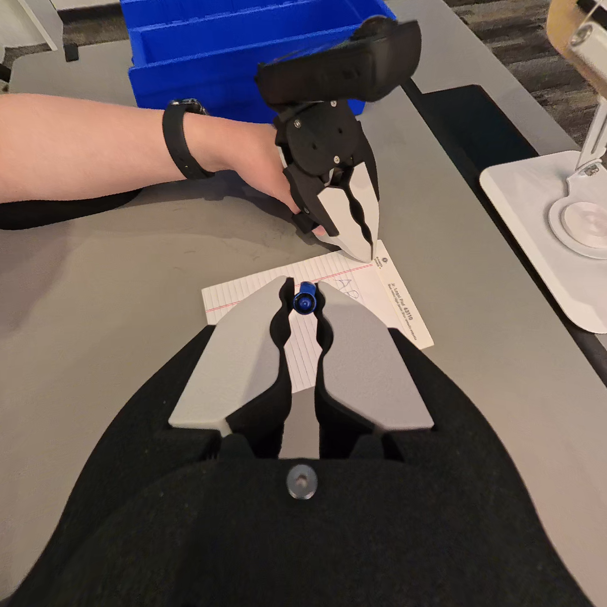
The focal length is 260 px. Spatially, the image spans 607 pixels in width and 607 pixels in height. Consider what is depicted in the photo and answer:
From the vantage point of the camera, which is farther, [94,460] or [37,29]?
[37,29]

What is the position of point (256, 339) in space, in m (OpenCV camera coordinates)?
(-0.016, 0.012, 0.087)

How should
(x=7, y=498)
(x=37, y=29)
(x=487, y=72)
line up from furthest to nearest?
1. (x=37, y=29)
2. (x=487, y=72)
3. (x=7, y=498)

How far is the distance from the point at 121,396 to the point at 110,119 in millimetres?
257

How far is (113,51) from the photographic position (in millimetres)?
422

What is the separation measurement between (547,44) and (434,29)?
7.679 feet

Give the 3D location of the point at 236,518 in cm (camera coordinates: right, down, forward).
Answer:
(-1.1, 3.7, 4.4)

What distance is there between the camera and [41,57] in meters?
0.41

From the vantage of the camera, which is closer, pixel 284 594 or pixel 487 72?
pixel 284 594

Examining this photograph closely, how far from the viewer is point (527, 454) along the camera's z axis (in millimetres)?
216

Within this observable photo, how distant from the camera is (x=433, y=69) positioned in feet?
1.34

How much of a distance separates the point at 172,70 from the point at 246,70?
0.240 ft

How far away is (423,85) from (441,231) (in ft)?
0.89

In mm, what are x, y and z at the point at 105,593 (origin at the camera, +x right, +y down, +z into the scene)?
(-28, 41, 36)

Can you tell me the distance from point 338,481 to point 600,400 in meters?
0.32

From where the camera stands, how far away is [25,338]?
0.25 metres

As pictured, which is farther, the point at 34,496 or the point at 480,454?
the point at 34,496

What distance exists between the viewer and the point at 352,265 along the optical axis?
0.28 m

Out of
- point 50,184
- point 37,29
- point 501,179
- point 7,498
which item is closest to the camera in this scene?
point 7,498

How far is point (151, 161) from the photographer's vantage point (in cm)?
25.5

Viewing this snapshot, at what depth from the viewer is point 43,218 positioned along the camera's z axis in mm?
292

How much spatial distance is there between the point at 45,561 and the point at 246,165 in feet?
0.86

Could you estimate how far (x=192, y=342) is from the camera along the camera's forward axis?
86 mm
